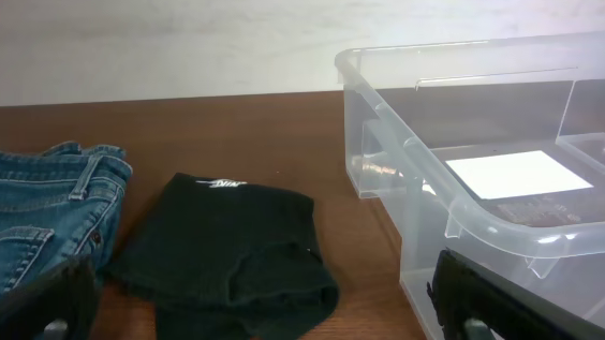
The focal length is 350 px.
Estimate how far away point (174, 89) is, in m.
0.638
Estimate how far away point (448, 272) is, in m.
0.087
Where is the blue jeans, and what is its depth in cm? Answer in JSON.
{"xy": [23, 209], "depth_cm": 32.9}
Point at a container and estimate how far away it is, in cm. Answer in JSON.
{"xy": [497, 100], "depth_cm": 41.4}
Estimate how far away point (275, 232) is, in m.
0.298
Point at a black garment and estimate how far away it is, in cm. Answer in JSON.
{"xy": [220, 259], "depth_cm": 27.2}
